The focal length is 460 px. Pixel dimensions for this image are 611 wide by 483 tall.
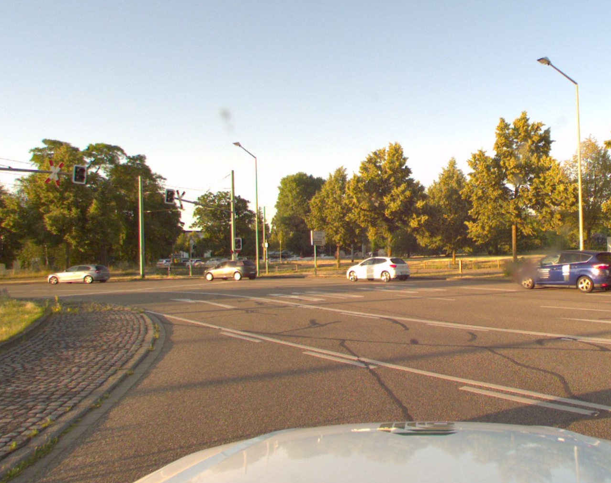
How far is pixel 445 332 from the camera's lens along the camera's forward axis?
8.52m

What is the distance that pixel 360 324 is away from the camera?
10078 mm

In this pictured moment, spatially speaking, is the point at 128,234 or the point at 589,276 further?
the point at 128,234

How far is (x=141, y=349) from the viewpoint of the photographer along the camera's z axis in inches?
318

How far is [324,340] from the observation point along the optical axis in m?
8.36

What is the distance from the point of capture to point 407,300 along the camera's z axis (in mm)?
14749

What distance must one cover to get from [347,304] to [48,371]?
8496 mm

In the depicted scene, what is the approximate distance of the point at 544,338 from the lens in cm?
744

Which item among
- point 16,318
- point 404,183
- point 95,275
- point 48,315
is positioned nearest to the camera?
point 16,318

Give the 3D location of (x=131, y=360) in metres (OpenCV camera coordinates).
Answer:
(-2.31, 1.65, 7.21)

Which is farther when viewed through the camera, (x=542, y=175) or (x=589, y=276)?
(x=542, y=175)

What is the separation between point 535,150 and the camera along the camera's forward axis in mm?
25097

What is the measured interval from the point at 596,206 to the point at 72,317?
2748 centimetres

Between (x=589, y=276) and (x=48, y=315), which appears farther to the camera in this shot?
(x=589, y=276)

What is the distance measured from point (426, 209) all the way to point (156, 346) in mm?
25783

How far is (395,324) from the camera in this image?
32.1 feet

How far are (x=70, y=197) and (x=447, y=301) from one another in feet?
125

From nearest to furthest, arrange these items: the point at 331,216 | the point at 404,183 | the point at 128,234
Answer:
1. the point at 404,183
2. the point at 331,216
3. the point at 128,234

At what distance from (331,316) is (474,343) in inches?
188

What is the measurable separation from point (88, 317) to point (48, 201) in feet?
118

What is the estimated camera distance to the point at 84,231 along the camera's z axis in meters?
46.6

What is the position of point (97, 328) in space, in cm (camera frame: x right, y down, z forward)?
(-400, 176, 1059)

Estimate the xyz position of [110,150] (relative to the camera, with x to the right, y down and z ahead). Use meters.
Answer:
(-18.96, -9.17, 53.36)
